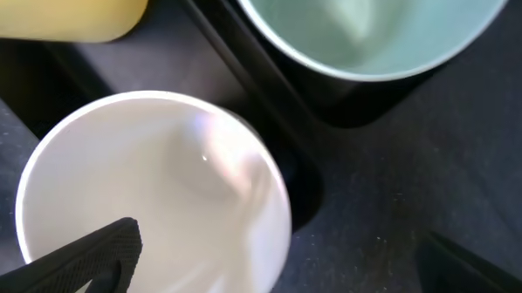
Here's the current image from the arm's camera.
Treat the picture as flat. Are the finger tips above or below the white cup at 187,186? Below.
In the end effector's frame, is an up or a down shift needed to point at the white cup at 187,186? Down.
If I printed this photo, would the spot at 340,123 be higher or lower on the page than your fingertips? Higher.
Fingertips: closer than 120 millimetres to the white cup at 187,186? Yes.
